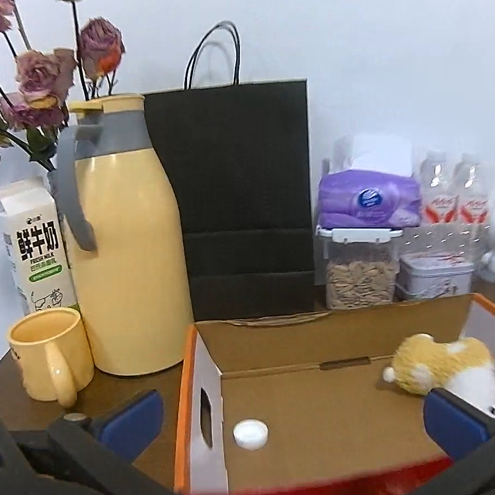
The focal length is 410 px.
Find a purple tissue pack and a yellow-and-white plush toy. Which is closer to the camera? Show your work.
Purple tissue pack: at (353, 197), depth ≈ 52.9 cm
Yellow-and-white plush toy: at (460, 366), depth ≈ 35.6 cm
Comparison: 35.6 < 52.9
Closer to the camera: yellow-and-white plush toy
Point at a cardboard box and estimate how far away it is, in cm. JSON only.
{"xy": [347, 436], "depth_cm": 35.2}
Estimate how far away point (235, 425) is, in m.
0.371
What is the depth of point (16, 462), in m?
0.064
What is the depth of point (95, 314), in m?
0.423
